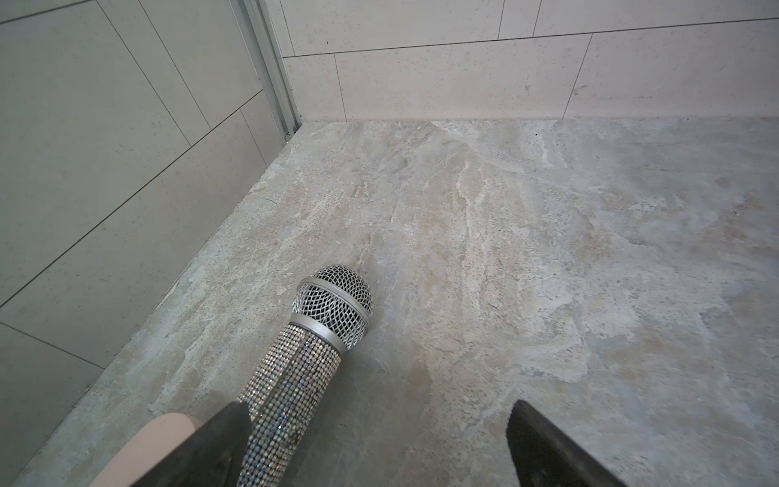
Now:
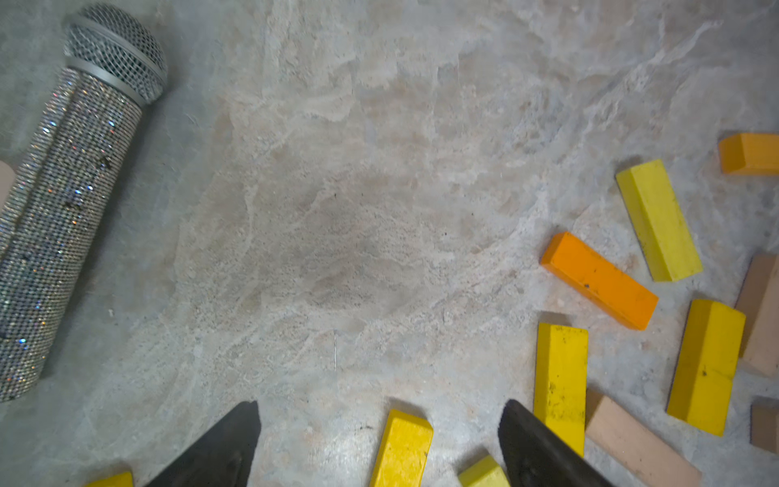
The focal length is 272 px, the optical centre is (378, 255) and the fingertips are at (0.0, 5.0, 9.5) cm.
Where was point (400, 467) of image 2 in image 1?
out of view
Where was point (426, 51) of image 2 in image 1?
[669, 293]
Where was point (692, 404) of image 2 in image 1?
out of view
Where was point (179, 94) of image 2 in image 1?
[371, 336]
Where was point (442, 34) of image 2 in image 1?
[682, 273]
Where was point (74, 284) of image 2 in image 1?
out of view
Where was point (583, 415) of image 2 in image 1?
out of view
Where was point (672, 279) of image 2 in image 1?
out of view
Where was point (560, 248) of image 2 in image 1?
out of view
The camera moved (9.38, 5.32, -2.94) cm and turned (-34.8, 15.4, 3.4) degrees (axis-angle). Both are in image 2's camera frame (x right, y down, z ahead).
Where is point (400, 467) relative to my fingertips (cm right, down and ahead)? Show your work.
In image 1: out of view, so can't triangulate
Depth by eye ≈ 17.5 cm
Right of the camera ≈ 1.4 cm
Down from the camera ≈ 12.8 cm
From the fingertips = (right, down, depth) − fingertips = (1.4, 12.8, 17.5) − (0.0, 5.0, 9.5) = (1.4, 7.8, 8.0) cm
Is that point where the fingertips would close? no
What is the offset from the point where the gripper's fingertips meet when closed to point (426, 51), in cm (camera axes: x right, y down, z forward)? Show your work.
In image 1: (669, 293)
Lens distortion: small
With the camera's turn undone = (669, 293) rotated by (34.8, -15.4, -3.4) degrees = (564, 113)
Shift in x = 564 − 426 = 138 px
Pixels from centre = 564 − 378 = 186 px
Depth = (focal length × move right − pixels from centre × move ahead) ÷ shift = (272 × 9.38 − 186 × (-2.94)) ÷ 138 = (2551.36 − (-546.84)) ÷ 138 = 3098.2 ÷ 138 = 22.5 cm
Right of the camera ≈ 4.0 cm
Down from the camera ≈ -15.8 cm
From the fingertips = (right, down, depth) − fingertips = (4.0, -15.8, 22.5) − (0.0, 5.0, 9.5) = (4.0, -20.8, 13.0) cm
Is that point where the fingertips would close? no
